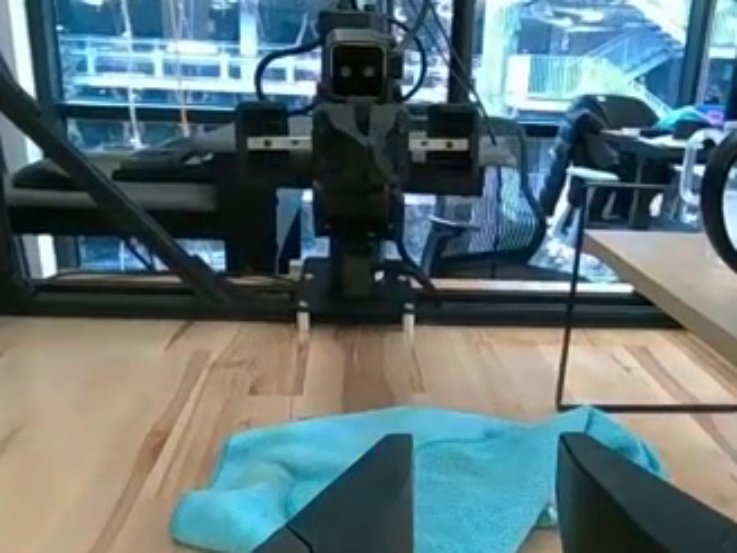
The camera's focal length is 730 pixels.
Distance of the teal cloth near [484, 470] from the gripper fingertips?
Answer:
34.5 cm.
